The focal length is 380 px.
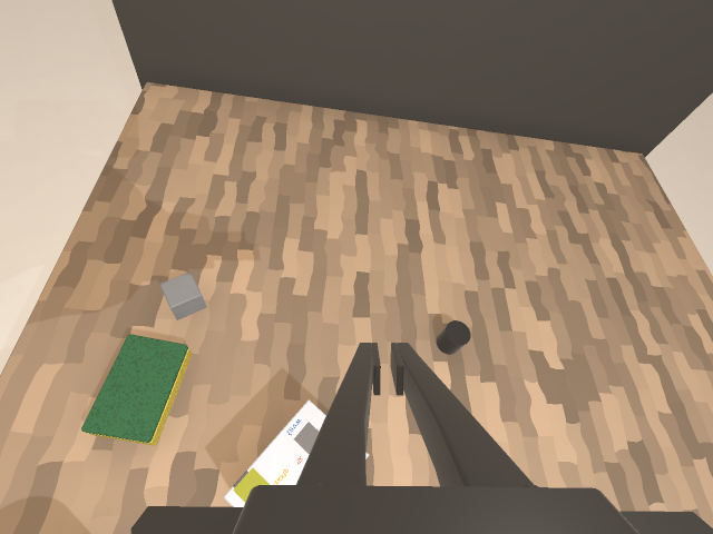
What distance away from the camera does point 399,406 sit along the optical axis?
0.42m

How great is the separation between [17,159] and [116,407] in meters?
1.57

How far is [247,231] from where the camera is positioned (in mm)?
511

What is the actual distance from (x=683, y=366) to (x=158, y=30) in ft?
2.89

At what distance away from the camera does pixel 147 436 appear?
346 mm

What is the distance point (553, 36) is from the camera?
0.57 meters

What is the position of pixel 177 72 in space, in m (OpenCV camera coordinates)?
(-0.291, -0.317, 0.621)

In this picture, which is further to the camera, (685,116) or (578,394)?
(685,116)

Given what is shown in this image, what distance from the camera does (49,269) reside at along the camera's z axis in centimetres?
120.9

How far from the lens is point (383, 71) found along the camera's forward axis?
2.030 feet

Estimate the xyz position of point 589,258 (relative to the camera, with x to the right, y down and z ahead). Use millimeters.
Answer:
(360, -13, 588)

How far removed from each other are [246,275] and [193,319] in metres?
0.08

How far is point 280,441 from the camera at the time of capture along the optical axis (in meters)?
0.31

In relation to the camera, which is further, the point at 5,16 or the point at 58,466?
the point at 5,16

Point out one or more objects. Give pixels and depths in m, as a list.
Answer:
- cylinder (452,337): 0.439 m
- sponge (138,391): 0.364 m
- cube (183,295): 0.413 m

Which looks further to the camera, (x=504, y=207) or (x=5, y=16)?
(x=5, y=16)

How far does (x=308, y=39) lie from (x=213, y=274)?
1.257 ft

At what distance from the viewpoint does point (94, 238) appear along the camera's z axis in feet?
1.54
